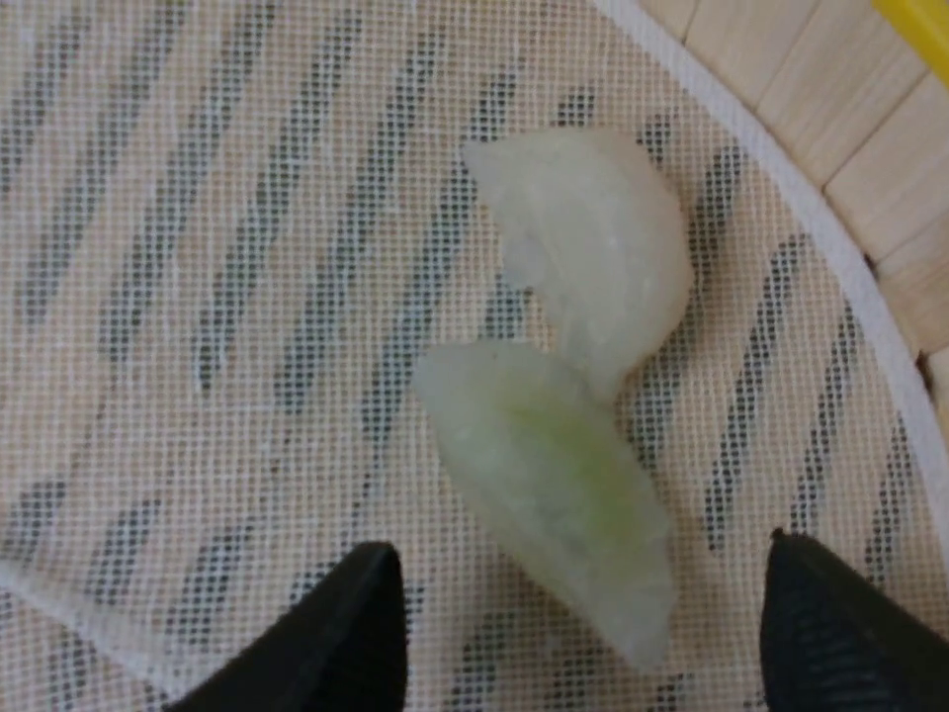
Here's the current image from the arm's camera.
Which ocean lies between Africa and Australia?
The Indian Ocean lies between Africa and Australia.
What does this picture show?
Two pale, dumpling-like pieces, one tinged with green, lie on a beige mesh cloth with dark stripes, with two dark gripper fingertips at the bottom edge.
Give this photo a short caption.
Two dumplings on woven cloth
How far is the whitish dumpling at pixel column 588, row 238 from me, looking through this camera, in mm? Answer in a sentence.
In camera coordinates, the whitish dumpling at pixel column 588, row 238 has a depth of 142 mm.
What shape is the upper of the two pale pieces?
A half-moon or crescent
